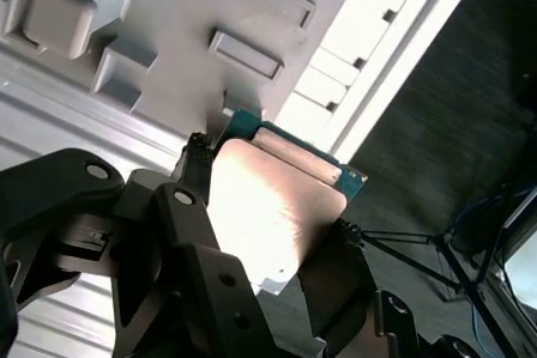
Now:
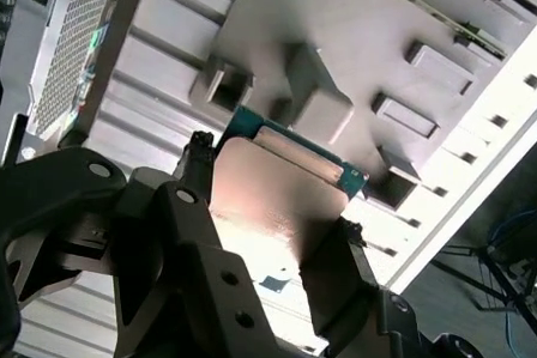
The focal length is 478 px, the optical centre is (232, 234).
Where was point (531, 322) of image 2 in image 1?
[481, 311]
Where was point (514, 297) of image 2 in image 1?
[466, 285]
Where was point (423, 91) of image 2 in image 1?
[262, 25]
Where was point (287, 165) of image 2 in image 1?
moved
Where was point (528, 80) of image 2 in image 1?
[381, 13]
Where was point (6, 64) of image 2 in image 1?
out of view
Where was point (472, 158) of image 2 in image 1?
[334, 106]
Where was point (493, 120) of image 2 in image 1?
[350, 60]
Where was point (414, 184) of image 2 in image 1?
hidden
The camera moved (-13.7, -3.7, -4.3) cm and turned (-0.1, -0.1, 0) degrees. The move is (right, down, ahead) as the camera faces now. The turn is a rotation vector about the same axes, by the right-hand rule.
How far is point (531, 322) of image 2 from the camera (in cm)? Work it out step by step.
In image 1: (481, 311)
Lens distortion: small
With the camera's turn undone = (481, 311) rotated by (0.1, 0.1, 0) degrees = (482, 310)
Shift in x = 482 - 531 = -49 px
Pixels from centre = 482 - 232 = 250 px
Depth = (focal length * move right - pixels from centre * move ahead) / shift = (478 * (-13.7) - 250 * (-4.3)) / (-49) = (-6548.6 - (-1075)) / (-49) = -5473.6 / (-49) = 111.7 cm
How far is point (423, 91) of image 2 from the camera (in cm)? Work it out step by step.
In image 1: (262, 25)
Lens distortion: small
With the camera's turn undone = (262, 25) rotated by (0.1, 0.1, 0) degrees = (263, 24)
Shift in x = 263 - 423 = -160 px
Pixels from centre = 263 - 232 = 31 px
Depth = (focal length * move right - pixels from centre * move ahead) / shift = (478 * (-13.7) - 31 * (-4.3)) / (-160) = (-6548.6 - (-133.3)) / (-160) = -6415.3 / (-160) = 40.1 cm
